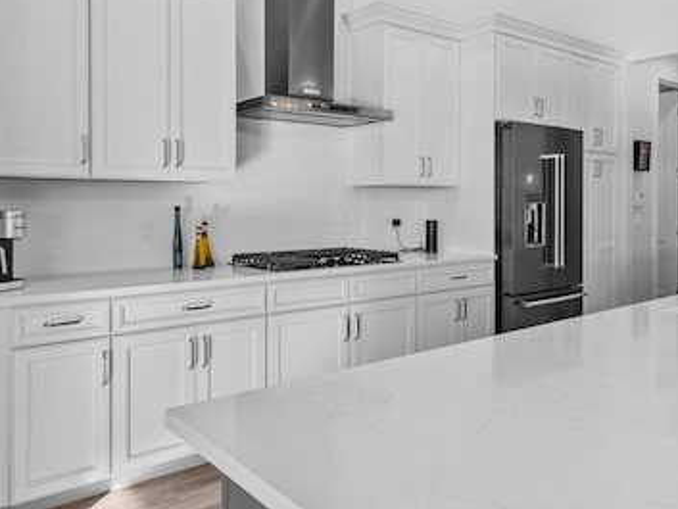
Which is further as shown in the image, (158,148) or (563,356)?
(158,148)

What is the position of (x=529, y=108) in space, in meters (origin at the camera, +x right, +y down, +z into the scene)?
(1.28, -0.99, 4.11)

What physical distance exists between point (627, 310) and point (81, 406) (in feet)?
6.53

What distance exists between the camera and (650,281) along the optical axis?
212 inches

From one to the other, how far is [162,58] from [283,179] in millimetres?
1096

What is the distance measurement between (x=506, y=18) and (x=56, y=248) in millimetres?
2987

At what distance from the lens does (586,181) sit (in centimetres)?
463

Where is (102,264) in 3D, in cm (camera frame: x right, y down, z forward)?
(-114, 4, 296)

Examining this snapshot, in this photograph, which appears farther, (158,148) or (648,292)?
(648,292)

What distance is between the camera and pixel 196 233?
3236 mm

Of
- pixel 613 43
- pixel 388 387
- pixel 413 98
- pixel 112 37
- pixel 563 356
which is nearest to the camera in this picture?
pixel 388 387

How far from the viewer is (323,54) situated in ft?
11.1

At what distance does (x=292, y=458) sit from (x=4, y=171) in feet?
6.76

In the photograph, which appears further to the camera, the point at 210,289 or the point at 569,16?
the point at 569,16

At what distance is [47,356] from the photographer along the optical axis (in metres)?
2.33

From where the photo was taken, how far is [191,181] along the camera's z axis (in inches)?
116

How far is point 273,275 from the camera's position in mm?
2928

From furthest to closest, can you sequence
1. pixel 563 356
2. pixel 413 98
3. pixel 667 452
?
pixel 413 98 → pixel 563 356 → pixel 667 452

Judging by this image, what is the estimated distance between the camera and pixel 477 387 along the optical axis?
1165 mm

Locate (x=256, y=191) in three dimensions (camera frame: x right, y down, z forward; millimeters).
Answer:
(-478, -371, 3504)

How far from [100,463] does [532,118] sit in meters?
3.30

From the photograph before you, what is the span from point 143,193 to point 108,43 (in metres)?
0.77

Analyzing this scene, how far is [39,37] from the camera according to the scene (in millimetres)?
2408
